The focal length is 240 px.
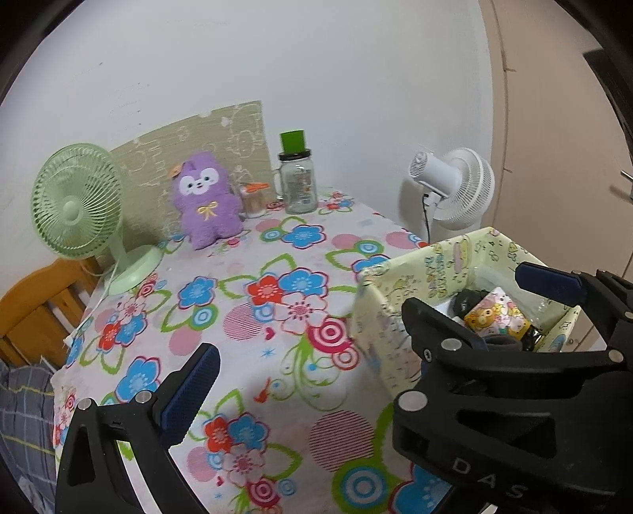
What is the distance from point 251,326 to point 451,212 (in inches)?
26.12

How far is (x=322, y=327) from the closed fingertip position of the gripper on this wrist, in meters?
0.153

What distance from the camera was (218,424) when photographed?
0.636 ft

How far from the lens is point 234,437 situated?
0.183m

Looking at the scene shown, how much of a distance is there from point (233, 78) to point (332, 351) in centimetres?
61.4

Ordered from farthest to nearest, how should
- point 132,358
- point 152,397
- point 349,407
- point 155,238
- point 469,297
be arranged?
point 155,238, point 132,358, point 469,297, point 349,407, point 152,397

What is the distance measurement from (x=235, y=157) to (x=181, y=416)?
1.965ft

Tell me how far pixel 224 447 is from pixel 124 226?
0.589m

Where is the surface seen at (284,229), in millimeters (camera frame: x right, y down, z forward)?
(-70, -95, 487)

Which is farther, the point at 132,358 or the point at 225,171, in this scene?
the point at 225,171

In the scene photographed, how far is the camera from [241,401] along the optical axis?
0.213m

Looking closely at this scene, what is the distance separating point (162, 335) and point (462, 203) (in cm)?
78.5

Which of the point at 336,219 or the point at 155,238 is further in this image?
the point at 155,238

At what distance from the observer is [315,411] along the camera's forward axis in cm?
20.2

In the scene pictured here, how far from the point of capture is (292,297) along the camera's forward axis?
1.074 feet

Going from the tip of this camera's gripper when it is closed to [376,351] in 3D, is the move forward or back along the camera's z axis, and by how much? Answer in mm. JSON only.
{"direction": "forward", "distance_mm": 68}

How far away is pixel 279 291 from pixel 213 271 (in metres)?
0.146

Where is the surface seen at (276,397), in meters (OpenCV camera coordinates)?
(-0.042, 0.119, 0.216)

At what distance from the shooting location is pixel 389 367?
0.177m

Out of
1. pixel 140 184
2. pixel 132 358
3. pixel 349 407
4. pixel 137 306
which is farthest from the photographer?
pixel 140 184

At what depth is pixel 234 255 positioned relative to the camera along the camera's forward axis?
1.417 ft

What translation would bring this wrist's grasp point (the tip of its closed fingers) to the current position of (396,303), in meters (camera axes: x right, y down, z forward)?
(0.075, -0.009, 0.097)

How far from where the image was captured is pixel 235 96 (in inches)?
17.38

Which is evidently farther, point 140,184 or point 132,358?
point 140,184

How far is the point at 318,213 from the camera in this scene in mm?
535

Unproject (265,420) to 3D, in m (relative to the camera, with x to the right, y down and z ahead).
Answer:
(-0.050, 0.136, 0.197)

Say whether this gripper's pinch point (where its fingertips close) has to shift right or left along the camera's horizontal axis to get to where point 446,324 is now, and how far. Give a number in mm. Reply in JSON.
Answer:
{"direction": "right", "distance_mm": 48}
